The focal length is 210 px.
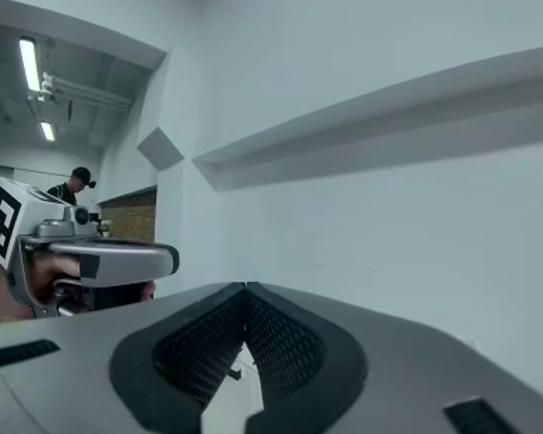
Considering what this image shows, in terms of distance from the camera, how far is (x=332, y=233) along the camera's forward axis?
0.688 m

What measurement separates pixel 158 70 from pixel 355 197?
1313 mm

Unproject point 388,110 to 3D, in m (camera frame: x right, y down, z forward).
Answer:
(0.350, -0.292, 0.520)

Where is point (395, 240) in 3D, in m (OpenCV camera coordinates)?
(0.350, 0.076, 0.563)

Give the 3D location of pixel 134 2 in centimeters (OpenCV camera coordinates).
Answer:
(-79.9, -123.8, 66.5)

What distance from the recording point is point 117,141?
2.892 meters

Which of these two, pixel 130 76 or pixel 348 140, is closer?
pixel 348 140

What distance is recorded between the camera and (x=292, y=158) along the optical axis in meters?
0.781

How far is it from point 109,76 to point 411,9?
345.7 centimetres

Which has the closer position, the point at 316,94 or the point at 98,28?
the point at 316,94

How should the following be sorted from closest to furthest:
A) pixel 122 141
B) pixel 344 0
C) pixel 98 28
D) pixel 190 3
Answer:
pixel 344 0 → pixel 98 28 → pixel 190 3 → pixel 122 141

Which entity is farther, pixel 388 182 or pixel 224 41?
pixel 224 41

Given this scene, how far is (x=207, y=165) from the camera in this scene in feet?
3.491

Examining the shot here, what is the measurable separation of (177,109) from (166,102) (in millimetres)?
69

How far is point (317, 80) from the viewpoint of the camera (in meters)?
0.510

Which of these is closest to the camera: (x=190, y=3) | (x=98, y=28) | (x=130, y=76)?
(x=98, y=28)

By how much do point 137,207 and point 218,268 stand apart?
181.9 centimetres

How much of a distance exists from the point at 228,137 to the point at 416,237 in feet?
2.384

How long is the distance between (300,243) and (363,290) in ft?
0.867

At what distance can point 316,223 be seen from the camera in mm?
728

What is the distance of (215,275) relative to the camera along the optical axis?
109.9 centimetres

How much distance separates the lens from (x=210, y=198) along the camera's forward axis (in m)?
1.082

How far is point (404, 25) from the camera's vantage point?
0.338 metres
